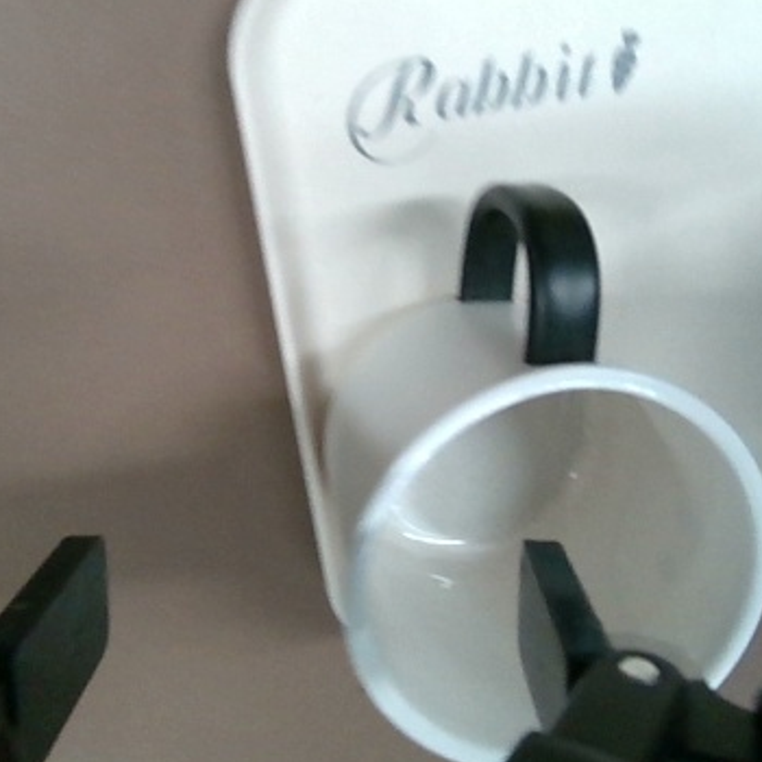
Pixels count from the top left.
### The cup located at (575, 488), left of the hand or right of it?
That's right.

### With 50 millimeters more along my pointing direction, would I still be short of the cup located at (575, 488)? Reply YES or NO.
YES

